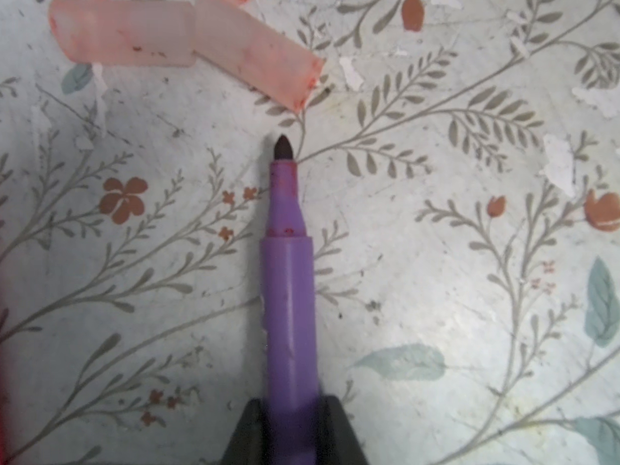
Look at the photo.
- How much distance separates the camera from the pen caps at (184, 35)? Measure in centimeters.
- 8.8 centimeters.
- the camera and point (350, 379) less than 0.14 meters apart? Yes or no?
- Yes.
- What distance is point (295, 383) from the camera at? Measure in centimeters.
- 7.9 centimeters.
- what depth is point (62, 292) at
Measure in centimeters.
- 9.4 centimeters.
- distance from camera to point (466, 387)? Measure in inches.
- 4.0 inches.
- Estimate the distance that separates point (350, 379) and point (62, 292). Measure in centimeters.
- 8.6 centimeters.
